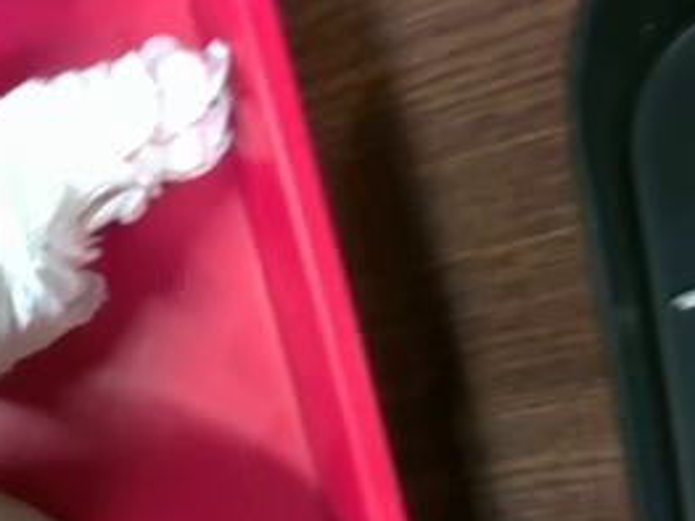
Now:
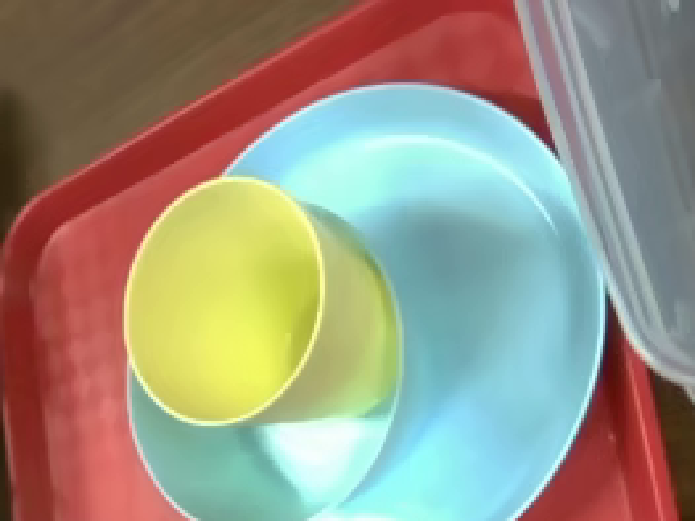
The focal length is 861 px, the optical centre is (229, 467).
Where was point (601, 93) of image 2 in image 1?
out of view
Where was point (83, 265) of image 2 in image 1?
out of view
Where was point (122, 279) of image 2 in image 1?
out of view
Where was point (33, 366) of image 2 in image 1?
out of view
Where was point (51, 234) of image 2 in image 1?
out of view
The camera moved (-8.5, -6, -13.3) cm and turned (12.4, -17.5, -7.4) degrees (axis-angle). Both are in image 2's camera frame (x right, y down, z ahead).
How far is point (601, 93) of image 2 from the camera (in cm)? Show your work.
In image 1: out of view, so can't triangulate
Depth ≈ 19.6 cm
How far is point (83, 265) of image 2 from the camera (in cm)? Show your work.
In image 1: out of view, so can't triangulate
Depth ≈ 43.4 cm
